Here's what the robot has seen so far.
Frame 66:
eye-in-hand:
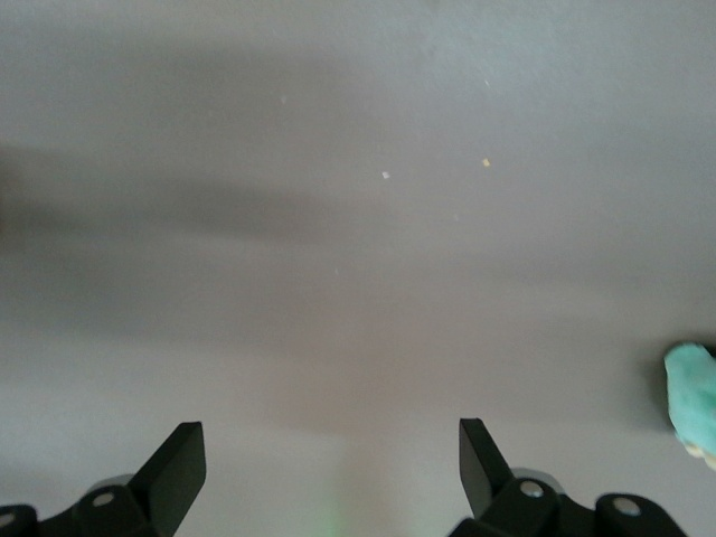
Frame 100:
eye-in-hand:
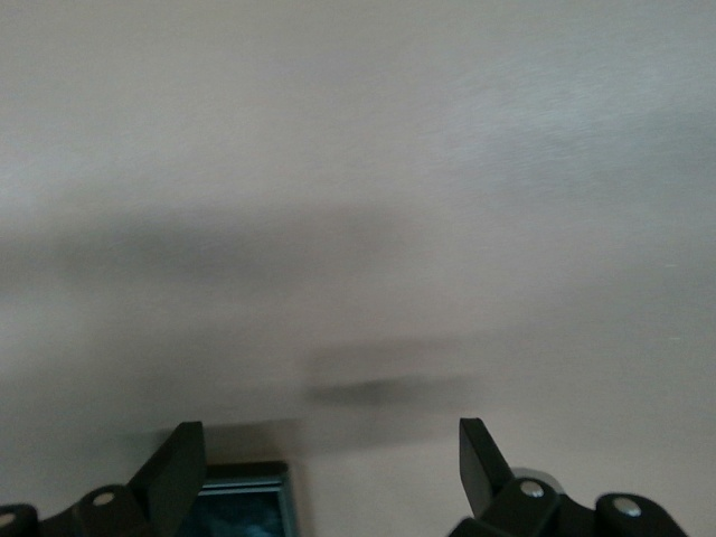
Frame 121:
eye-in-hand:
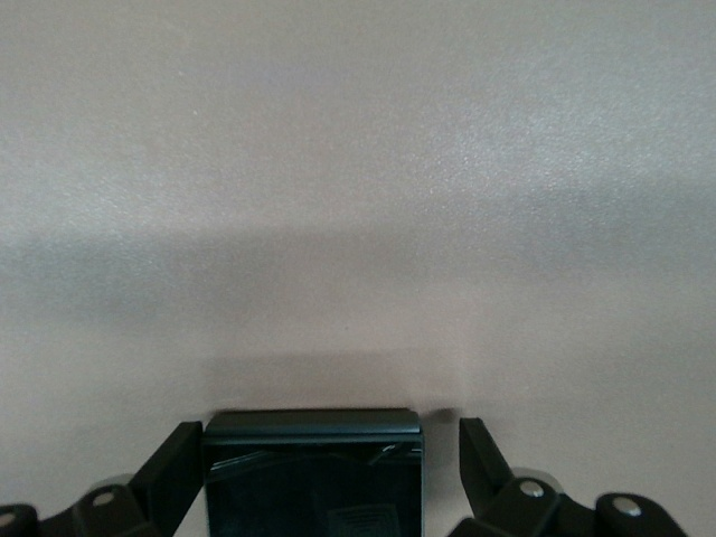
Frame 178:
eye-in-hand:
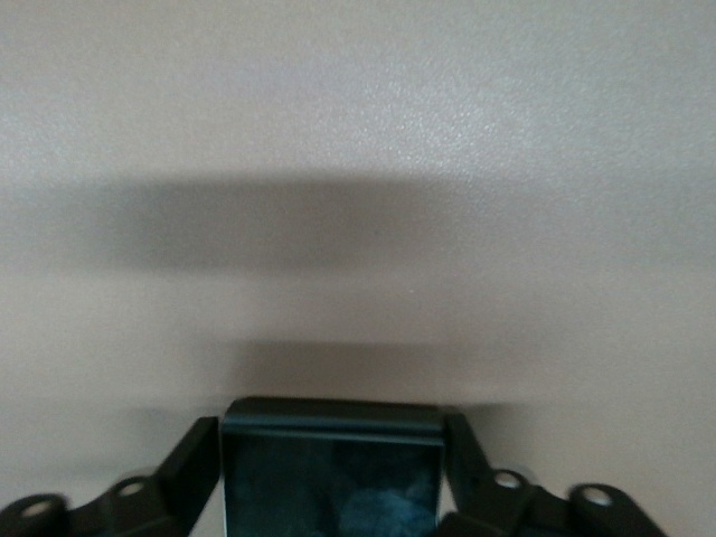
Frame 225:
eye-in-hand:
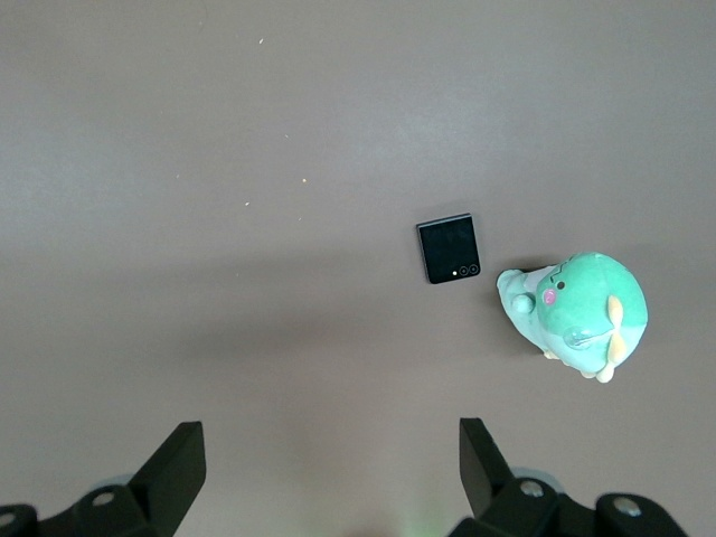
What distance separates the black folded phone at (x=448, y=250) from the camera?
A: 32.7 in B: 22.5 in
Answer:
B: 22.5 in
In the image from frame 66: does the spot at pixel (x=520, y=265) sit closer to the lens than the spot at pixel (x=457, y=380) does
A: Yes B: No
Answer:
A: Yes
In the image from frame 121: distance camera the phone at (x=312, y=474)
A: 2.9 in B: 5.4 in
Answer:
B: 5.4 in
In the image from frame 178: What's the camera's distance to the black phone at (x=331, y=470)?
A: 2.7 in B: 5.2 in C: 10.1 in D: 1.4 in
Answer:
B: 5.2 in
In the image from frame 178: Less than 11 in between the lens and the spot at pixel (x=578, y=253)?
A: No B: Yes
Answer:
B: Yes
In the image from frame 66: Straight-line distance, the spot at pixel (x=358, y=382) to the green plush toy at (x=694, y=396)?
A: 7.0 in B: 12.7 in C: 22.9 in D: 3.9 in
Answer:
B: 12.7 in
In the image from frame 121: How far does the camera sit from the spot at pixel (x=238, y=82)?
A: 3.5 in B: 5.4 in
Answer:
B: 5.4 in
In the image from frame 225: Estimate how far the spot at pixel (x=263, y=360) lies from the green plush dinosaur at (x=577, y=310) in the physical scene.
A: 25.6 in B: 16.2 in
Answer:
B: 16.2 in
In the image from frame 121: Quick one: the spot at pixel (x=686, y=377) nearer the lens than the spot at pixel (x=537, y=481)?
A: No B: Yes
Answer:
A: No
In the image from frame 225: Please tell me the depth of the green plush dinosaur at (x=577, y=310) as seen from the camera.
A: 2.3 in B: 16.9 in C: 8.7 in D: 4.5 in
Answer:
B: 16.9 in
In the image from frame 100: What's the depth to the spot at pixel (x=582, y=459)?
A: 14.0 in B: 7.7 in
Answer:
B: 7.7 in
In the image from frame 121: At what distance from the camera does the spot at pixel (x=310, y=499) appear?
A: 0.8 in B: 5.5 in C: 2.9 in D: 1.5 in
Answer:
B: 5.5 in
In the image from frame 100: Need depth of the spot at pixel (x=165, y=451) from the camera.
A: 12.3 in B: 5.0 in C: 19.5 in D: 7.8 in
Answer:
B: 5.0 in
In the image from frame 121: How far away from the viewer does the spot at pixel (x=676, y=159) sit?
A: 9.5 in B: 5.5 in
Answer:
B: 5.5 in
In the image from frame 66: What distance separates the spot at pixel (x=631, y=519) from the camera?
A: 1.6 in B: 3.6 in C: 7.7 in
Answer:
B: 3.6 in
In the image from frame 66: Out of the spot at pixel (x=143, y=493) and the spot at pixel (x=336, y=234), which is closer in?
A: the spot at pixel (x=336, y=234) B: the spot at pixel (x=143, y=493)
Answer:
B: the spot at pixel (x=143, y=493)
